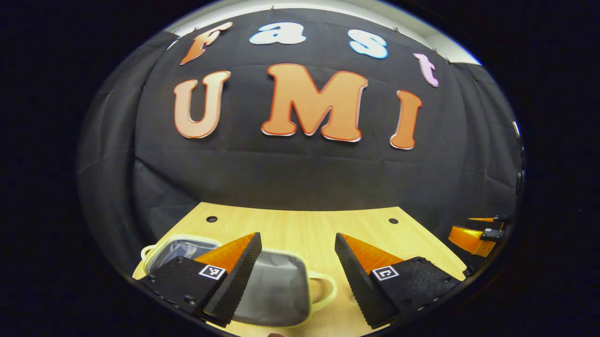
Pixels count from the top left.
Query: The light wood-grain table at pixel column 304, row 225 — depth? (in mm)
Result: 617 millimetres
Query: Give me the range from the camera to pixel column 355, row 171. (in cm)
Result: 62.8 centimetres
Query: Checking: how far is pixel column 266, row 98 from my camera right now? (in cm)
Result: 48.5 centimetres
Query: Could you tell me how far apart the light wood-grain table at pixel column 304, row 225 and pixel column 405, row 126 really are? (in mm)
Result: 691 millimetres
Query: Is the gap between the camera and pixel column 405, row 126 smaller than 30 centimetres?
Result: no
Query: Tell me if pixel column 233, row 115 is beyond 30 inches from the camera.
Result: no
